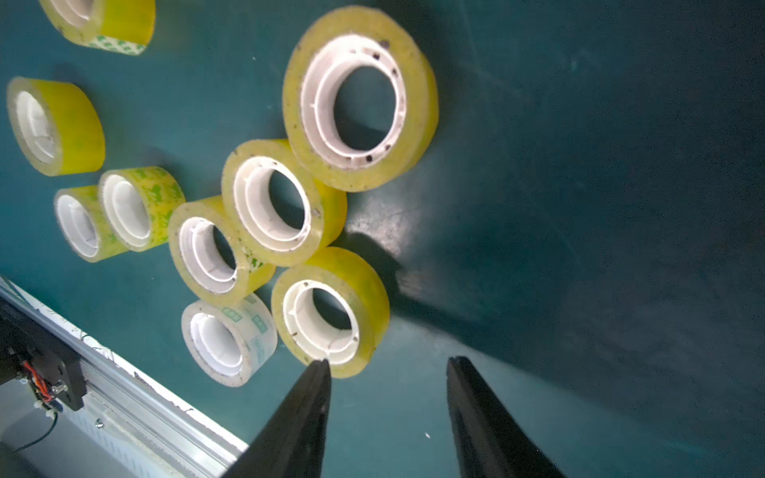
Is the arm lined up on the yellower roll @ (336, 271), give or take 2 inches? Yes or no?
yes
What vertical correction in the tool frame aligns the tool tip with the tape roll @ (139, 193)? Reply in plain English.
Nudge it 1.8 inches up.
Which way should you move, and how far in each direction, so you point directly at the yellow roll @ (221, 284)? Reply in plain English.
3.0 inches to the left and 0.4 inches up.
Tell me how much farther the gripper must advance to line up with the yellower roll @ (336, 271). Reply in plain English.
Estimated 0.9 inches.
Please estimate how far the tape roll @ (139, 193) lies ahead of the gripper tips along its pointing axis. Reply in plain English.
Still 2.3 inches.
How far forward, along the gripper's axis, is the yellow roll @ (221, 284) from the tips of the jaws? Reply in plain English.
Approx. 1.6 inches.
